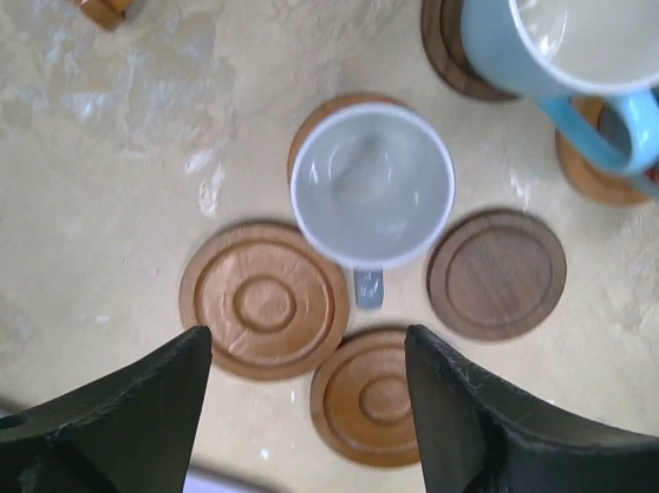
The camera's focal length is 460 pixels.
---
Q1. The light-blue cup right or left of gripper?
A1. right

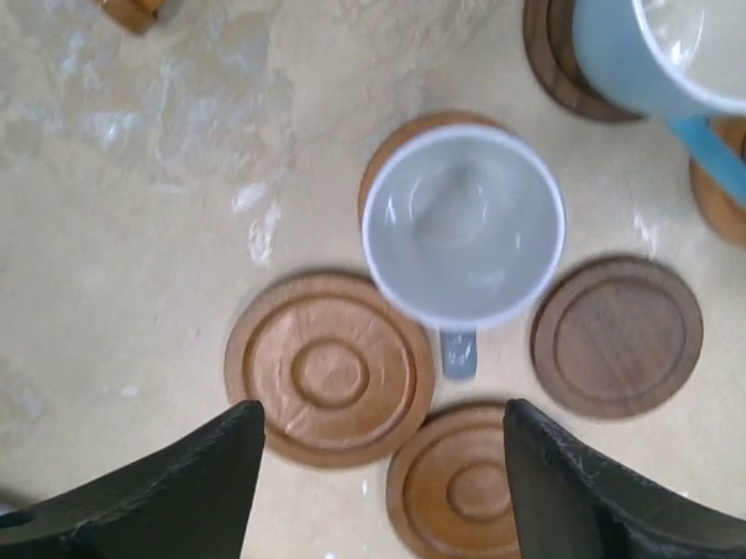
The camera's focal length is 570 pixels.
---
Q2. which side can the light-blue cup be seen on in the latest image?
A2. right

